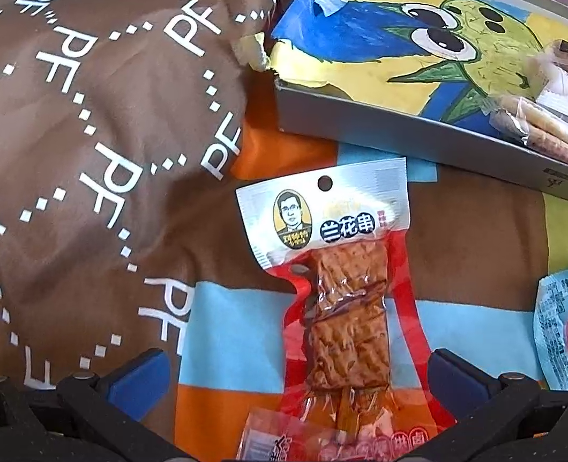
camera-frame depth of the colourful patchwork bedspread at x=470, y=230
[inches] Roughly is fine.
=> 8 inches
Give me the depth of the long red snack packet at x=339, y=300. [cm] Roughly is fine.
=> 17 centimeters
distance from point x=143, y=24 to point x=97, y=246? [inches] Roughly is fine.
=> 4 inches
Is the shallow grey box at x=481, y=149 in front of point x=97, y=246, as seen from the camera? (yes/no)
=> No
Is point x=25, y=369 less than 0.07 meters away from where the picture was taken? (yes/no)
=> No
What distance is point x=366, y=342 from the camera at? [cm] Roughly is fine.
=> 17 centimeters
